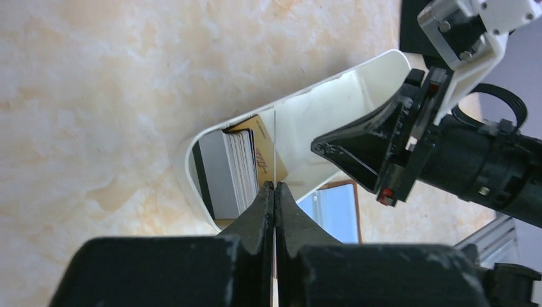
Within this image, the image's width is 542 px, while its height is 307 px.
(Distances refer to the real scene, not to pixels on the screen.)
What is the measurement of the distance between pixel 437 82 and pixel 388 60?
0.220 m

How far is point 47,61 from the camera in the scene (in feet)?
0.791

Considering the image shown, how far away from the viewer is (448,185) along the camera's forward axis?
200 millimetres

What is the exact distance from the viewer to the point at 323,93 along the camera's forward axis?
401 mm

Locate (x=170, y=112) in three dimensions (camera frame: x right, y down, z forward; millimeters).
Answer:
(-111, -44, 293)

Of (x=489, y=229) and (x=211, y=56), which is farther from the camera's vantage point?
(x=489, y=229)

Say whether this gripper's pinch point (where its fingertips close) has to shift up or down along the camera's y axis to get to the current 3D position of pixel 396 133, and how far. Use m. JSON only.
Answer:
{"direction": "up", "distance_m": 0.034}

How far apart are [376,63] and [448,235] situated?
39.0cm

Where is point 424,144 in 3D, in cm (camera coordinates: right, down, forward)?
(9.8, -0.6, 18.1)

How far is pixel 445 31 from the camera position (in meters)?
0.151

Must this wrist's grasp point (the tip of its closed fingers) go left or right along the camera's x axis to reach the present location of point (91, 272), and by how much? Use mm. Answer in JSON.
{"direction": "left", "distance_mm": 21}

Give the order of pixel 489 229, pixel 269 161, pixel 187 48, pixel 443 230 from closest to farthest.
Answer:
pixel 187 48 < pixel 269 161 < pixel 443 230 < pixel 489 229

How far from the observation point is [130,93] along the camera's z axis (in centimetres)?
27.4

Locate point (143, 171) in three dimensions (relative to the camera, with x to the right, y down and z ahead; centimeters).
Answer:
(-13.3, 1.8, 27.6)

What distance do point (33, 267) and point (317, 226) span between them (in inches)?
10.59

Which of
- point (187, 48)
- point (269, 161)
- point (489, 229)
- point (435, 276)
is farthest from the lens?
point (489, 229)

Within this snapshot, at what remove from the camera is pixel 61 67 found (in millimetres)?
246

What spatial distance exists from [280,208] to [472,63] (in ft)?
0.468

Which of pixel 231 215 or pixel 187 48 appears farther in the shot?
pixel 187 48

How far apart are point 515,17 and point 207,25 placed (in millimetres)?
283

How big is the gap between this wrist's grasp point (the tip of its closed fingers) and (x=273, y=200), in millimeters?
34

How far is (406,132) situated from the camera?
0.196 metres

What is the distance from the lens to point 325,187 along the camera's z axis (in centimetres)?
39.3

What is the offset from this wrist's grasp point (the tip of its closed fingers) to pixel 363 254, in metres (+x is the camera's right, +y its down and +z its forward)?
(0.010, -0.008, -0.117)

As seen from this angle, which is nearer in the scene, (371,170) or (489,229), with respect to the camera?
(371,170)

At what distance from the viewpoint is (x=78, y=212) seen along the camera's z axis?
0.810ft

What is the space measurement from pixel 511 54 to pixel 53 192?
0.877 meters
